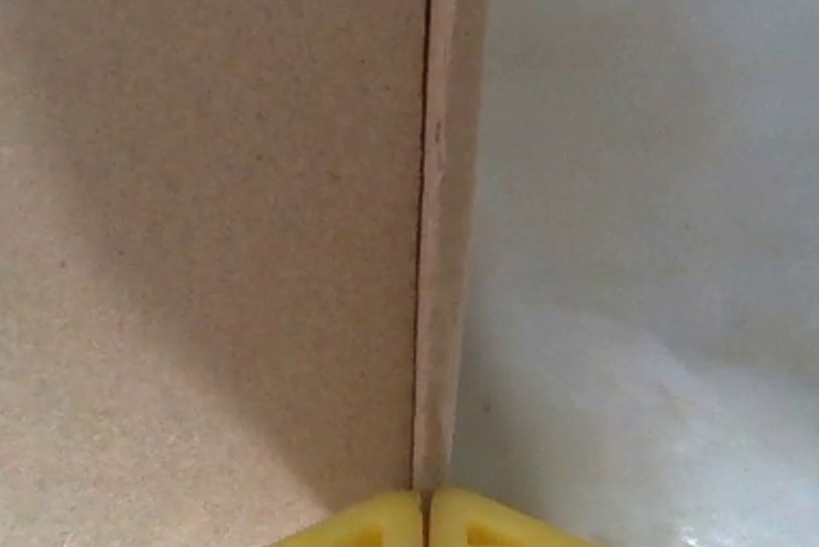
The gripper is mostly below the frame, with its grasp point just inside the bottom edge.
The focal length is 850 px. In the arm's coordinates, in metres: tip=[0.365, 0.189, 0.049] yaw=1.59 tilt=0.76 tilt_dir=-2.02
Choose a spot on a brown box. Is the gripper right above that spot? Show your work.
Brown box: at (103, 91)
Where the gripper would land: (587, 438)
Offset right in the image: about -0.022 m
Offset up in the image: about 0.048 m
Image right, in the arm's axes = (cos(yaw), sin(yaw)) = (cos(1.59), sin(1.59)) = (-0.019, 1.000)
Image up, in the arm's axes = (-sin(yaw), cos(yaw)) = (-1.000, -0.019)
Move = offset right * image right + offset up * image up = -0.022 * (-0.019, 1.000) + 0.048 * (-1.000, -0.019) = (-0.048, -0.023) m
Goal = tip + move = (0.365, 0.189) + (-0.048, -0.023) = (0.317, 0.166) m
Length of the move = sqrt((-0.048)^2 + (-0.023)^2) = 0.053 m
Lined up (within 0.02 m)? 0.053 >= 0.02, so no
